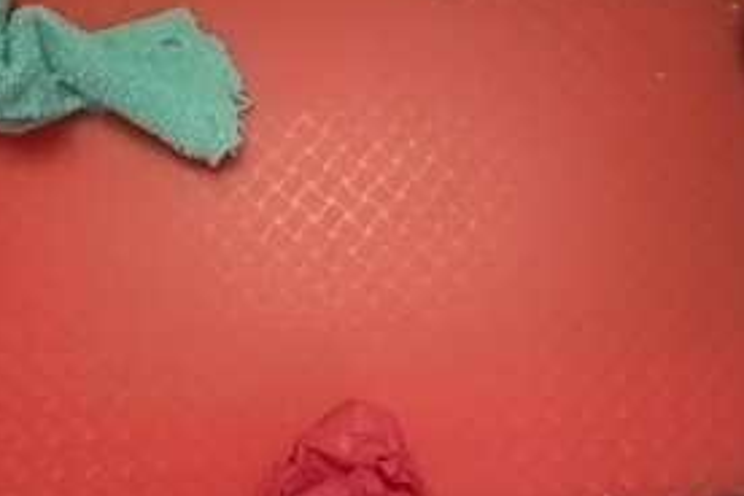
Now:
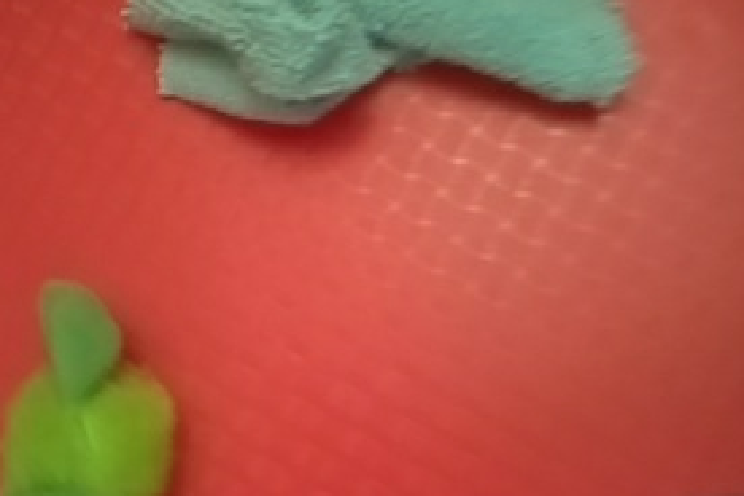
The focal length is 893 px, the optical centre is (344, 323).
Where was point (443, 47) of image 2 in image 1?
[111, 102]
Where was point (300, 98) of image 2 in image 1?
[2, 117]
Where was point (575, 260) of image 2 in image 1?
[182, 265]
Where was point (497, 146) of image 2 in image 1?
[145, 178]
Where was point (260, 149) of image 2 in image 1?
out of view
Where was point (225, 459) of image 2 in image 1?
out of view
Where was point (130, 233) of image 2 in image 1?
out of view
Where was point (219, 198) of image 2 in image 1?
out of view
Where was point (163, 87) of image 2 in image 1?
out of view
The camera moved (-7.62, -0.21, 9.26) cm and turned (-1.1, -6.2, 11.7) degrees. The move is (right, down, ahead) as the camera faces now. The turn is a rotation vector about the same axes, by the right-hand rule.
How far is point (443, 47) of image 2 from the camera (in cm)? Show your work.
Match in image 1: (111, 102)
Lens distortion: small
Corrected for the turn = (111, 102) rotated by (1.1, 6.2, -11.7) degrees = (170, 131)
Shift in x = 170 - 443 = -273 px
Pixels from centre = 170 - 344 = -174 px
Depth = (focal length * move right - pixels from centre * move ahead) / shift = (893 * (-7.62) - (-174) * 9.26) / (-273) = (-6804.66 - (-1611.24)) / (-273) = -5193.42 / (-273) = 19.0 cm
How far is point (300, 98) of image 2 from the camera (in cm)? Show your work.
Match in image 1: (2, 117)
Lens distortion: small
Corrected for the turn = (2, 117) rotated by (1.1, 6.2, -11.7) degrees = (72, 169)
Shift in x = 72 - 300 = -228 px
Pixels from centre = 72 - 344 = -272 px
Depth = (focal length * move right - pixels from centre * move ahead) / shift = (893 * (-7.62) - (-272) * 9.26) / (-228) = (-6804.66 - (-2518.72)) / (-228) = -4285.94 / (-228) = 18.8 cm
